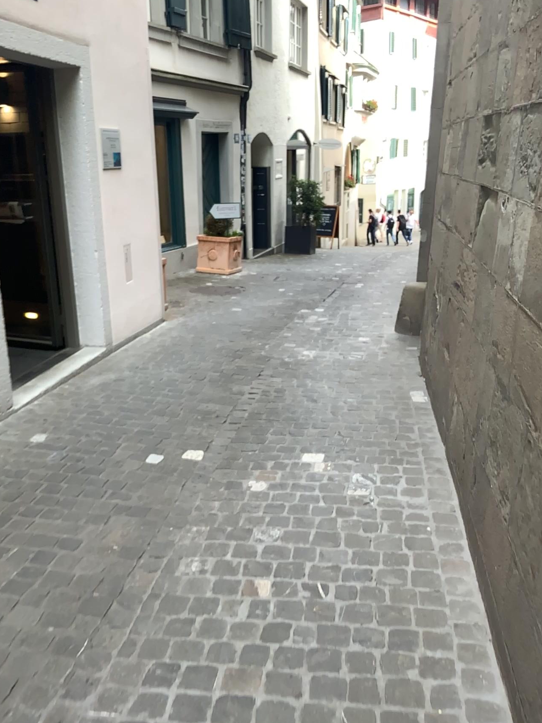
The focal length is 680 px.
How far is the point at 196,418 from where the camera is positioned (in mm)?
4131

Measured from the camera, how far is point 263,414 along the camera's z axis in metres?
4.19

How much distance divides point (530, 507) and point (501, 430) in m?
0.36

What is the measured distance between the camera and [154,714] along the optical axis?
1908 mm

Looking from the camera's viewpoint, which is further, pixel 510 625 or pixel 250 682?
pixel 250 682

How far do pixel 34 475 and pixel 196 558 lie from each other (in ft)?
3.56

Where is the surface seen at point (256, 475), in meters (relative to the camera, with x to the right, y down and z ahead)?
(-0.07, 0.56, 3.36)

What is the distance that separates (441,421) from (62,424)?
7.10ft

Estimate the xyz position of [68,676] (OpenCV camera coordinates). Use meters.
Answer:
(-0.61, 0.95, 2.06)

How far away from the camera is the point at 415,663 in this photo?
2067 millimetres

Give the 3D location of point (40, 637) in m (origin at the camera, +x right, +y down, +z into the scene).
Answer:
(-0.75, 0.90, 2.21)

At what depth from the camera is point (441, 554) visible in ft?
8.52

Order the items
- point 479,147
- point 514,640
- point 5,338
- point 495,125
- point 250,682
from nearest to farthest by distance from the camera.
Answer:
point 514,640
point 250,682
point 495,125
point 479,147
point 5,338

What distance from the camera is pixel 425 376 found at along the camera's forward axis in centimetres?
464

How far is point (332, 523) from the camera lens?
2874 mm

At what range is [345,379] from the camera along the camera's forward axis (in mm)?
4820

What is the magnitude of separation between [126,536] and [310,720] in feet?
3.99

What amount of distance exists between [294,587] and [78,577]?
805 mm

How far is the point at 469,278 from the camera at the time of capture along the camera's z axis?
10.5 ft

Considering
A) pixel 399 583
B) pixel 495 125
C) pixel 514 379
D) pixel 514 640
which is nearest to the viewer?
pixel 514 640

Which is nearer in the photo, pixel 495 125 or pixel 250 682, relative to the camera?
pixel 250 682

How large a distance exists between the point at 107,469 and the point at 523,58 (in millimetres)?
2550
